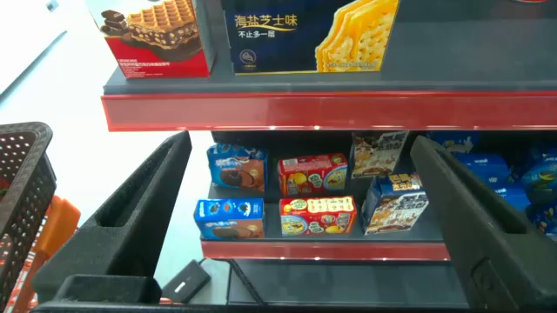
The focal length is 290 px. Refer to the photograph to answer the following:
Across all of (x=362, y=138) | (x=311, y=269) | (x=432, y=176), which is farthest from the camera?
(x=311, y=269)

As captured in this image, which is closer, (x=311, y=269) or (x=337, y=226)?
(x=337, y=226)

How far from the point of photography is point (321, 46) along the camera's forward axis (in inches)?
10.50

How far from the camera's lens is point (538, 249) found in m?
0.074

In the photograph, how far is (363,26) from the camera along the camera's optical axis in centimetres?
25.1

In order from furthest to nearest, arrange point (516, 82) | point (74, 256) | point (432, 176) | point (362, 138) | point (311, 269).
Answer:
1. point (311, 269)
2. point (362, 138)
3. point (516, 82)
4. point (432, 176)
5. point (74, 256)

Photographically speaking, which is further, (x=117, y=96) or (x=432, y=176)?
(x=117, y=96)

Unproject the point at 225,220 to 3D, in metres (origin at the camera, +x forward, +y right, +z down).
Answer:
(0.518, -0.094, 0.109)

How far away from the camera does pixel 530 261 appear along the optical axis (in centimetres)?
7.0

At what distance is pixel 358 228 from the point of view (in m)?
0.581

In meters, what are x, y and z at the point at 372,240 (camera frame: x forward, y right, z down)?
(0.567, 0.187, 0.159)

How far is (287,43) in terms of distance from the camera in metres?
0.265

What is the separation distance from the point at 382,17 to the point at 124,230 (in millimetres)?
254

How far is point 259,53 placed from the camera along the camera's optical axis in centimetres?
27.3

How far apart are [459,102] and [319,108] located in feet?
0.435

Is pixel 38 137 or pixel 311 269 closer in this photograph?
pixel 38 137

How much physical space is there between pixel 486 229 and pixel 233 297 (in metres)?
0.894

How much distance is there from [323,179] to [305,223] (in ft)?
0.327

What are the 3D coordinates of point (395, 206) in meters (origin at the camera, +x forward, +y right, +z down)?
(0.512, 0.209, 0.083)

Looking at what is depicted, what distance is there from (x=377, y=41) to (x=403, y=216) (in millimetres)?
376

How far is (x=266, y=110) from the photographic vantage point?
28.7cm

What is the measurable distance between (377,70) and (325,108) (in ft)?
0.207

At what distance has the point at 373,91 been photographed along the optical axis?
10.76 inches
